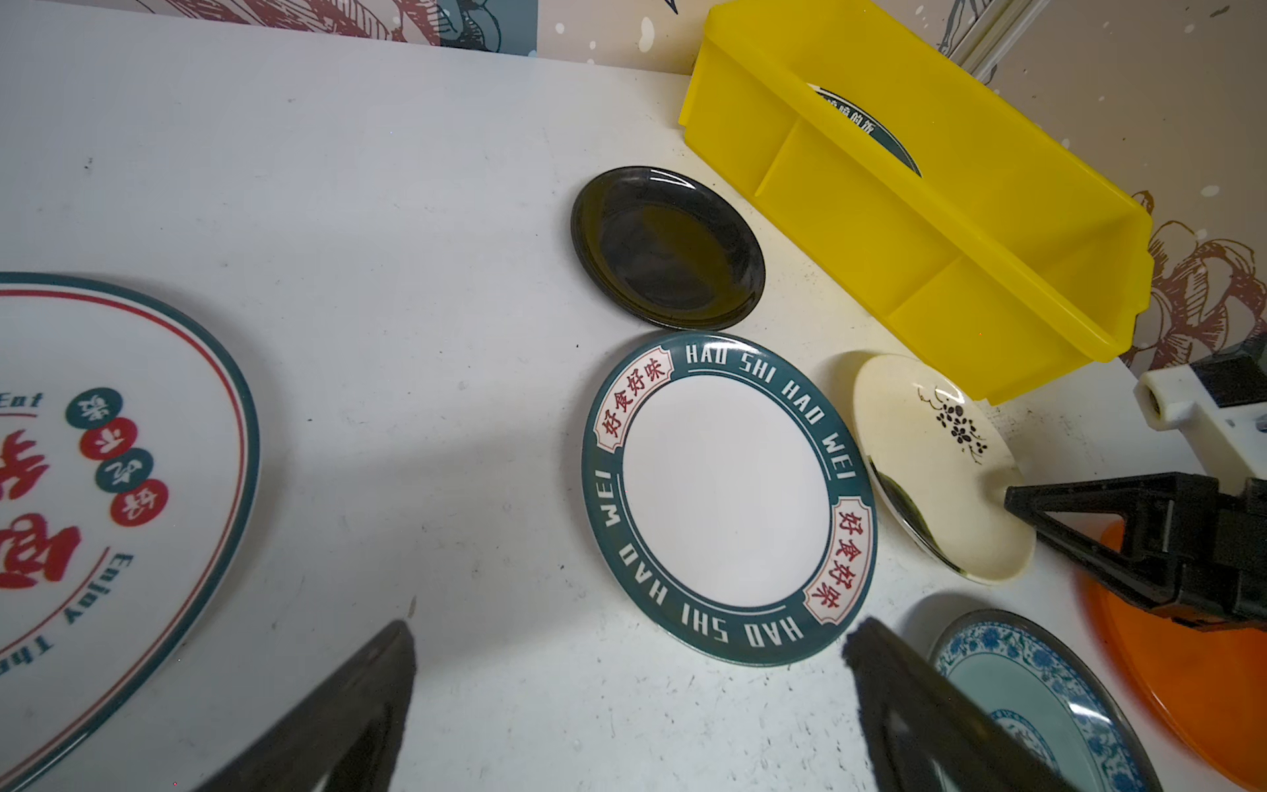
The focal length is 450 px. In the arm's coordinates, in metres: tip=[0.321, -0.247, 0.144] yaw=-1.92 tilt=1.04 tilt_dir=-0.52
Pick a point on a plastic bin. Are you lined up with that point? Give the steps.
Plastic bin: at (992, 251)
Going straight down, the gripper lands at: (545, 664)
Offset right in the image ~ 0.257 m
Offset up in the image ~ 0.215 m
Image right, in the arm's axes = (cos(yaw), sin(yaw)) = (cos(-1.92), sin(-1.92)) = (-0.342, -0.940)
Image up, in the arm's axes = (-sin(yaw), cos(yaw)) = (0.940, -0.342)
Move = offset right * image right + offset up * image up = 0.257 * (-0.342, -0.940) + 0.215 * (0.940, -0.342) = (0.114, -0.315) m
New position = tip + move = (0.321, -0.247) + (0.114, -0.315) = (0.435, -0.562) m
Distance to move = sqrt(0.114**2 + (-0.315)**2) = 0.335 m
Lined up (within 0.02 m)? 0.335 >= 0.02, so no
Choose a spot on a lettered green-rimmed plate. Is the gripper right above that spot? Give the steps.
Lettered green-rimmed plate: at (728, 490)
Going straight down, the gripper lands at: (545, 664)
Offset right in the image ~ 0.101 m
Offset up in the image ~ 0.085 m
Image right, in the arm's axes = (cos(yaw), sin(yaw)) = (cos(-1.92), sin(-1.92)) = (-0.342, -0.940)
Image up, in the arm's axes = (-sin(yaw), cos(yaw)) = (0.940, -0.342)
Move = offset right * image right + offset up * image up = 0.101 * (-0.342, -0.940) + 0.085 * (0.940, -0.342) = (0.045, -0.124) m
New position = tip + move = (0.321, -0.247) + (0.045, -0.124) = (0.366, -0.371) m
Distance to move = sqrt(0.045**2 + (-0.124)**2) = 0.132 m
Lined up (within 0.02 m)? 0.132 >= 0.02, so no
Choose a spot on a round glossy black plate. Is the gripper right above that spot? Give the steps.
Round glossy black plate: at (666, 243)
Going straight down, the gripper lands at: (545, 664)
Offset right in the image ~ 0.067 m
Offset up in the image ~ 0.263 m
Image right, in the arm's axes = (cos(yaw), sin(yaw)) = (cos(-1.92), sin(-1.92)) = (-0.342, -0.940)
Image up, in the arm's axes = (-sin(yaw), cos(yaw)) = (0.940, -0.342)
Move = offset right * image right + offset up * image up = 0.067 * (-0.342, -0.940) + 0.263 * (0.940, -0.342) = (0.224, -0.153) m
New position = tip + move = (0.321, -0.247) + (0.224, -0.153) = (0.545, -0.400) m
Distance to move = sqrt(0.224**2 + (-0.153)**2) = 0.271 m
Lined up (within 0.02 m)? 0.271 >= 0.02, so no
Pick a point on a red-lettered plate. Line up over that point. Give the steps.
Red-lettered plate: at (129, 433)
Going straight down, the gripper lands at: (545, 664)
Offset right in the image ~ -0.188 m
Offset up in the image ~ 0.081 m
Image right, in the arm's axes = (cos(yaw), sin(yaw)) = (cos(-1.92), sin(-1.92)) = (-0.342, -0.940)
Image up, in the arm's axes = (-sin(yaw), cos(yaw)) = (0.940, -0.342)
Move = offset right * image right + offset up * image up = -0.188 * (-0.342, -0.940) + 0.081 * (0.940, -0.342) = (0.140, 0.149) m
New position = tip + move = (0.321, -0.247) + (0.140, 0.149) = (0.461, -0.098) m
Distance to move = sqrt(0.140**2 + 0.149**2) = 0.204 m
Lined up to begin with (within 0.02 m)? 0.204 >= 0.02, so no
